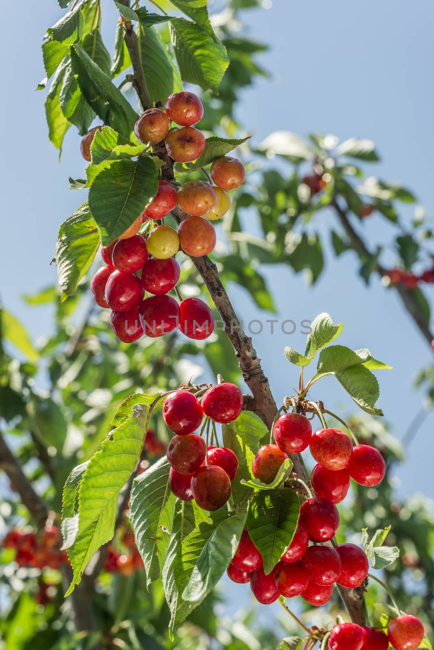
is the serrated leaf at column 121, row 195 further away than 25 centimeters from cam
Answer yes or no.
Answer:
yes
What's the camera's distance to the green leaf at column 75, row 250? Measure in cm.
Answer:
48.6 centimeters
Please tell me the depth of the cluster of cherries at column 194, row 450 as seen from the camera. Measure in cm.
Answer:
46.1 centimeters
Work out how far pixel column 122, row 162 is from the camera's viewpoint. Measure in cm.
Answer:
44.8 centimeters
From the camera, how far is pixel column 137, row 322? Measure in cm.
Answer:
49.3 centimeters
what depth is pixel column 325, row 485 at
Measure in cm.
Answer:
47.3 centimeters
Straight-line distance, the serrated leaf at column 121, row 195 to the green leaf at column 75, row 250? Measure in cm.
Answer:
6.5 centimeters
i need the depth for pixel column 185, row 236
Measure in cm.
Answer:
47.7 centimeters
